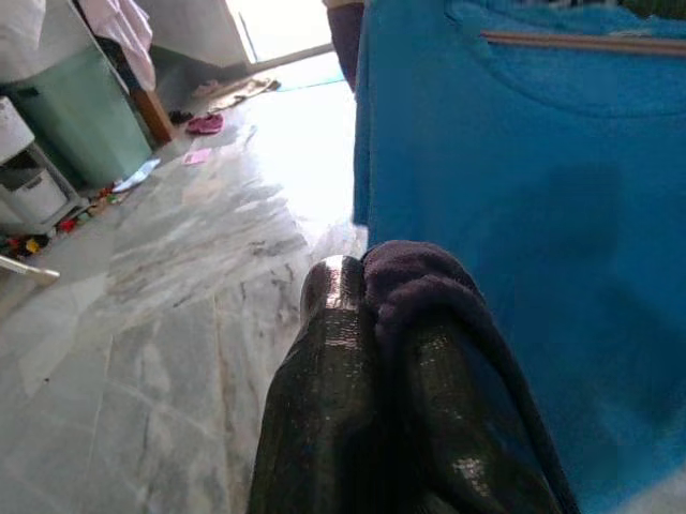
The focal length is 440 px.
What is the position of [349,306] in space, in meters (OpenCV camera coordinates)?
(0.001, 0.008, 0.071)

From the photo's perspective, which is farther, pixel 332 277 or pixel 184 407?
pixel 184 407

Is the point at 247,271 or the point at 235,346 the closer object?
the point at 235,346

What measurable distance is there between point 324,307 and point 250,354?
40.54 inches

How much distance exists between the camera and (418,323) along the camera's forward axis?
0.213ft

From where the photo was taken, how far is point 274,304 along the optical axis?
1154 mm

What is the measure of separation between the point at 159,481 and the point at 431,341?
3.296 ft

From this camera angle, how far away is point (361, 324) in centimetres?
6.7

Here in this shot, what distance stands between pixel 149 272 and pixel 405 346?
1.48 metres

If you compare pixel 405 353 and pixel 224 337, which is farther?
pixel 224 337

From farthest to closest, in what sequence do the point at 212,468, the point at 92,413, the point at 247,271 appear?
1. the point at 247,271
2. the point at 92,413
3. the point at 212,468

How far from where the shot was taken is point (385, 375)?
0.205 feet

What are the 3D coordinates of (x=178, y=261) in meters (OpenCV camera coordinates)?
(-0.538, 0.020, 1.393)

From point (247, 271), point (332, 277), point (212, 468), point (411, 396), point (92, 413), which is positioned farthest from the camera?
point (247, 271)

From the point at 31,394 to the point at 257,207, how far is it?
2.746ft

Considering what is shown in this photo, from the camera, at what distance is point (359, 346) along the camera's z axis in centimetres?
6.3

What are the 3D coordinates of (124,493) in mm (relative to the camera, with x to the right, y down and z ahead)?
(-447, 480, 872)

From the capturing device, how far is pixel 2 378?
1194mm

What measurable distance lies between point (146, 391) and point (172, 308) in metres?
0.26

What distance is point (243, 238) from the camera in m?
1.41

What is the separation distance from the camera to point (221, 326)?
1.14 metres

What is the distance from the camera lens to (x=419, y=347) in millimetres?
62
